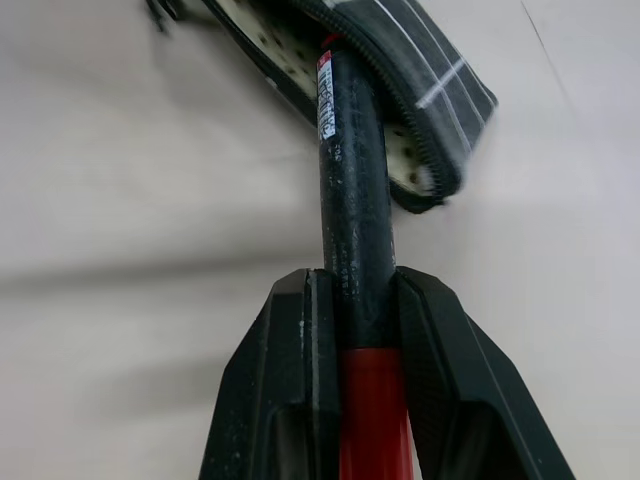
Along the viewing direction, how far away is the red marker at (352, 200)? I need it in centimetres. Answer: I'd estimate 9.5 cm.
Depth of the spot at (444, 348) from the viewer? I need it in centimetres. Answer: That's 6.3 cm.
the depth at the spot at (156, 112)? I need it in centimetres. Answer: Maybe 15.0 cm.
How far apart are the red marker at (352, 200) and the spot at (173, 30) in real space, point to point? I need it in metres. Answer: Straight line: 0.123 m.
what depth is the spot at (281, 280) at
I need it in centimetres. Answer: Looks like 8.3 cm.
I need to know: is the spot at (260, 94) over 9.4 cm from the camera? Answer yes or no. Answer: yes
